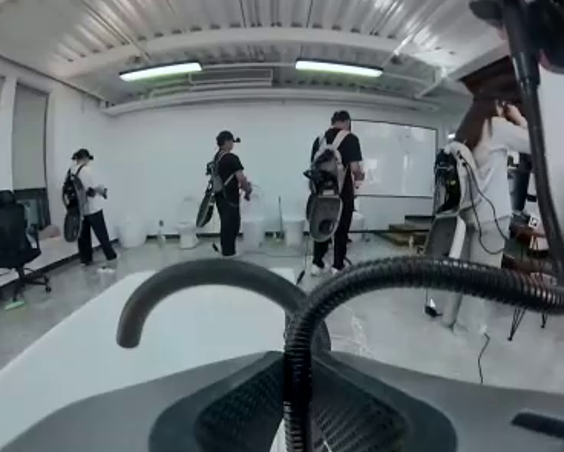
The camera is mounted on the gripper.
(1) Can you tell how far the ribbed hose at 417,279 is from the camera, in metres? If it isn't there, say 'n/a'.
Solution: 0.07
